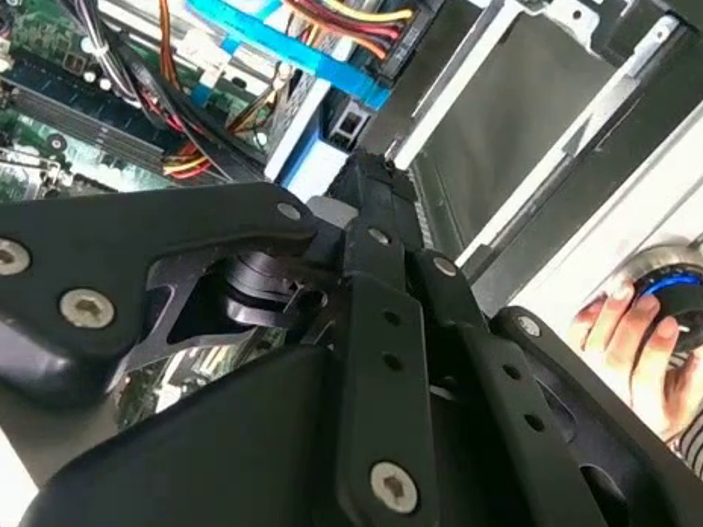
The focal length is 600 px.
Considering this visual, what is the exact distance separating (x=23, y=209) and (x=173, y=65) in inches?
9.46

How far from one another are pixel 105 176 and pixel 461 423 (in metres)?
0.335

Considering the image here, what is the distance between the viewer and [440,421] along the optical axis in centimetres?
8.9

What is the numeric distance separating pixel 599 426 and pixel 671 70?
0.130 m

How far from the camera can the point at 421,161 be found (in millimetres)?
360

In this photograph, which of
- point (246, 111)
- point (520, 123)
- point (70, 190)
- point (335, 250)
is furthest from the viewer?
point (70, 190)

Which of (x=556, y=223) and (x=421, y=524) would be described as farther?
(x=556, y=223)

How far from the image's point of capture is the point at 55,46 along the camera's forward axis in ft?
1.049

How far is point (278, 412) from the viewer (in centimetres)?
7.5

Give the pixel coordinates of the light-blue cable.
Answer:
(290, 41)

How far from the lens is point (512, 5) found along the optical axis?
187 millimetres

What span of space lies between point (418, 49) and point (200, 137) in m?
0.129

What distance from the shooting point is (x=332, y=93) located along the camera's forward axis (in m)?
0.215

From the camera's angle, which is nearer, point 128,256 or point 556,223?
point 128,256

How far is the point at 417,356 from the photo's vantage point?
0.087m

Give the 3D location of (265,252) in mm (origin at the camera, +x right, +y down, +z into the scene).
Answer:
(-15, -2, 107)

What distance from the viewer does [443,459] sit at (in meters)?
0.082

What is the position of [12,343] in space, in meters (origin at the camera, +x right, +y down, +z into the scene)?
(-0.036, 0.009, 0.063)
